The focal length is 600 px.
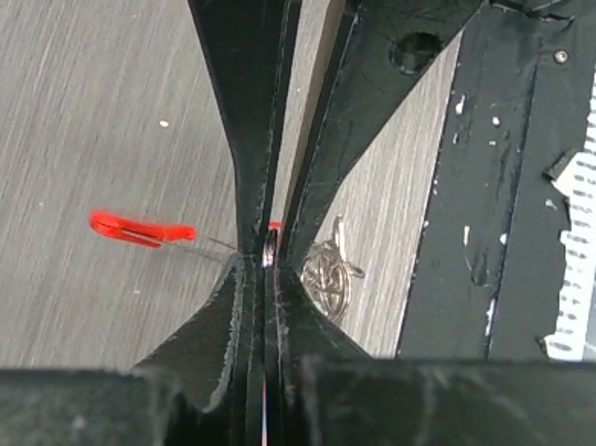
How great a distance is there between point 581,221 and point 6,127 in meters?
0.401

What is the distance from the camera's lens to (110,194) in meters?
0.388

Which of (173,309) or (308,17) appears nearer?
(173,309)

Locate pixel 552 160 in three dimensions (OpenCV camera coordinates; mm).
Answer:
(183, -45, 435)

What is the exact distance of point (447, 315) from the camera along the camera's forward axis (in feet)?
1.341

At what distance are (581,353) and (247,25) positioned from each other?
1.293 ft

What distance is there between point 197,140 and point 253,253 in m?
0.259

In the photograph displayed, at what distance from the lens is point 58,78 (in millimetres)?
393

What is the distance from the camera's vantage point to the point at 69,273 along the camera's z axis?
14.86 inches

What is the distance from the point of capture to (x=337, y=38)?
0.108 m

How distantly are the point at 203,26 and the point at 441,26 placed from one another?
0.041m

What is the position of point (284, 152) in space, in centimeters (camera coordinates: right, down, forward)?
(-1.0, -4.9, 41.3)

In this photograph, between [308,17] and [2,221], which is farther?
[308,17]

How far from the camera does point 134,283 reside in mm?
383

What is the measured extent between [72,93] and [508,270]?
320 mm

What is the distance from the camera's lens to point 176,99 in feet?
1.323

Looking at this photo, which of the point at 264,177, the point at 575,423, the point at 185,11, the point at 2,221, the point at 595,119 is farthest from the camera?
the point at 595,119

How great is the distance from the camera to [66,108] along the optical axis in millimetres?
391

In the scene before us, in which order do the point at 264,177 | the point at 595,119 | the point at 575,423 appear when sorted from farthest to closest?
the point at 595,119
the point at 264,177
the point at 575,423

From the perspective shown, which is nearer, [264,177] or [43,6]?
[264,177]

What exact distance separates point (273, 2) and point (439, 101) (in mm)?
354

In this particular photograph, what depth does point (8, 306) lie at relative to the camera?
36.9cm

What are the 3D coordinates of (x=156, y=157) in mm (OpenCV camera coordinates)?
(-95, -44, 396)
